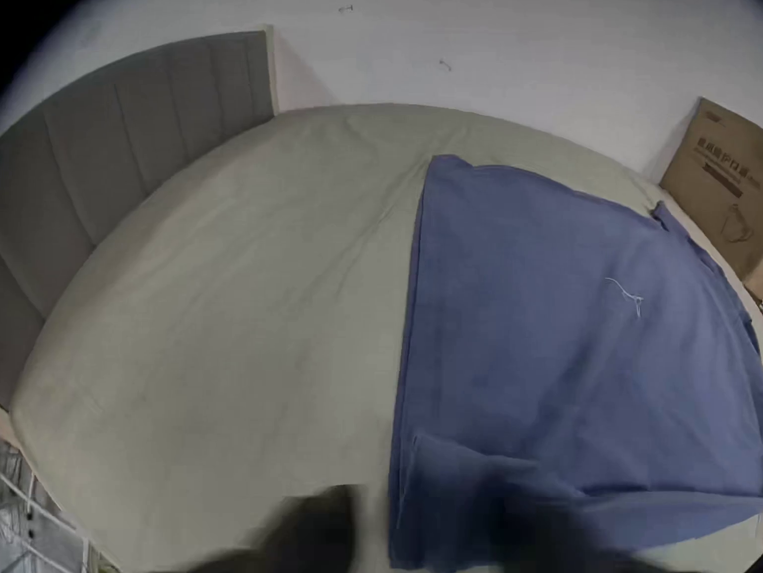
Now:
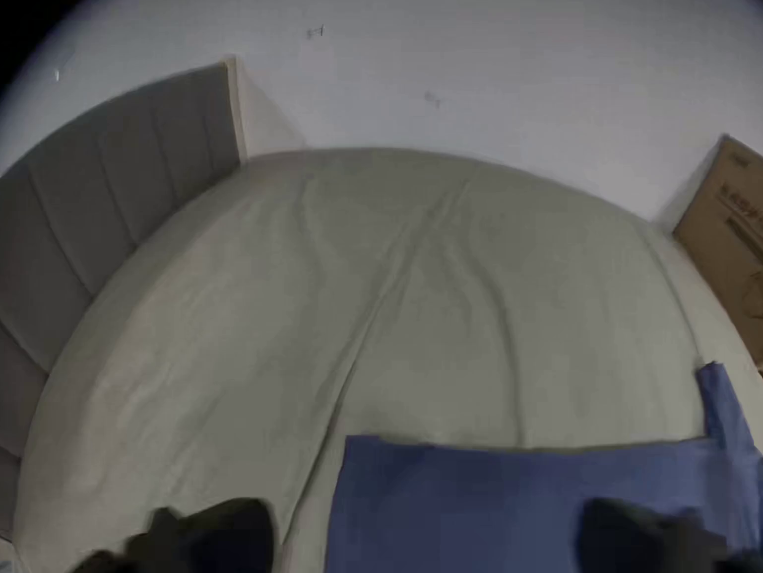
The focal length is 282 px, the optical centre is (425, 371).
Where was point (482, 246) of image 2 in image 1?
[493, 150]
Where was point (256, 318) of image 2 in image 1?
[331, 165]
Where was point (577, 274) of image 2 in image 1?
[567, 172]
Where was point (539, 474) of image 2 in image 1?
[555, 234]
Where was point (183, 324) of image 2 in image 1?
[261, 175]
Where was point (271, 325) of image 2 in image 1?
[344, 167]
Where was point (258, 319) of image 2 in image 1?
[332, 165]
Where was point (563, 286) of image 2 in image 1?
[556, 174]
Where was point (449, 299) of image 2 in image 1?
[473, 164]
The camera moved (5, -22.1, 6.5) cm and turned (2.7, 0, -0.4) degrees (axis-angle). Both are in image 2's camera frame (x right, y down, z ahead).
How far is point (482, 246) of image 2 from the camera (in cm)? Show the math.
Same point in image 1: (493, 150)
Lens distortion: too large to triangulate
Depth ≈ 37.9 cm
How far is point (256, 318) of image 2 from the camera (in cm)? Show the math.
Same point in image 1: (331, 165)
Lens distortion: too large to triangulate
Depth ≈ 26.8 cm
